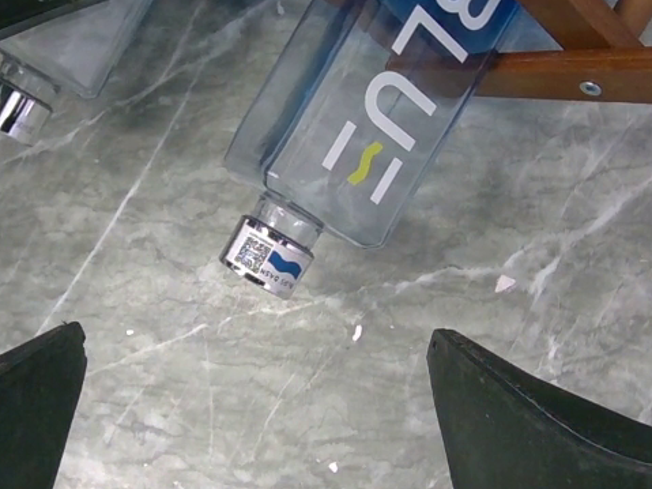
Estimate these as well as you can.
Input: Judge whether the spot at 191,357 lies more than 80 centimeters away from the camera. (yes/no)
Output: No
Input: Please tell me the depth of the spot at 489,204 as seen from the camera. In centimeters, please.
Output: 29.9 centimeters from the camera.
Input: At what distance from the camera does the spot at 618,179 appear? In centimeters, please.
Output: I'd say 28.9 centimeters.
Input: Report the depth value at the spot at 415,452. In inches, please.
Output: 11.3 inches from the camera.
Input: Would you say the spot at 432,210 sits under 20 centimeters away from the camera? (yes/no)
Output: No
